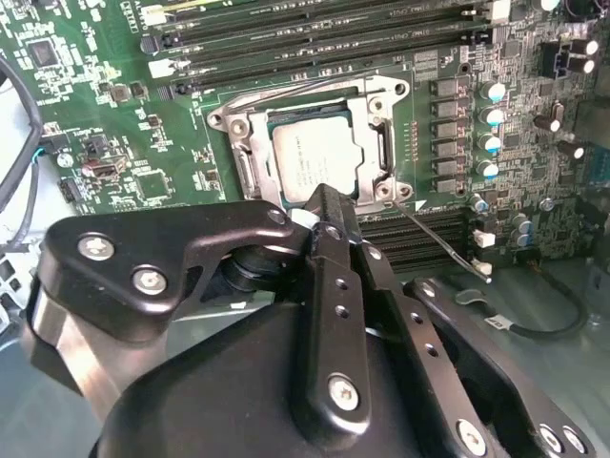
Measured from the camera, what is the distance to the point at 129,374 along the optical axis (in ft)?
0.208

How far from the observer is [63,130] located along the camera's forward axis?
0.199m

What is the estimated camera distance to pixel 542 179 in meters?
0.213

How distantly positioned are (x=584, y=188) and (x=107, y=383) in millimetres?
252

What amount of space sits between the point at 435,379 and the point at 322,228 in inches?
2.32

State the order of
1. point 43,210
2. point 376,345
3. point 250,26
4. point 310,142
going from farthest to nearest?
point 43,210, point 310,142, point 250,26, point 376,345

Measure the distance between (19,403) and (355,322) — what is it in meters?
0.227

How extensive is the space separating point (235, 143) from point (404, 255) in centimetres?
12.1

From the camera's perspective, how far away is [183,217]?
91 millimetres

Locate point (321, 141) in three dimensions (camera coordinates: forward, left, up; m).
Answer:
(0.194, -0.009, 0.044)

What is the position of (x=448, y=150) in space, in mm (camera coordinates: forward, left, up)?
(198, -76, 40)

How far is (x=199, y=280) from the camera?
0.094 metres

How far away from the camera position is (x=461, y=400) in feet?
0.236

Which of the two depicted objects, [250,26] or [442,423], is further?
[250,26]

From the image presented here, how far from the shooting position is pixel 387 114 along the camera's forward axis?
0.191 metres

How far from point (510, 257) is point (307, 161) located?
145mm

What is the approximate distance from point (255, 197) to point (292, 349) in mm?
145

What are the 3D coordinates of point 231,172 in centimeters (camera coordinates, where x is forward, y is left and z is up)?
(21.0, 4.0, 3.0)

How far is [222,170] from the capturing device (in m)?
0.210

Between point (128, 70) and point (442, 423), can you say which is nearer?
point (442, 423)

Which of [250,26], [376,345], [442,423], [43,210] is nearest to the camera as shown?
[442,423]

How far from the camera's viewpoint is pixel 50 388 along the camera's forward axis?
214 mm
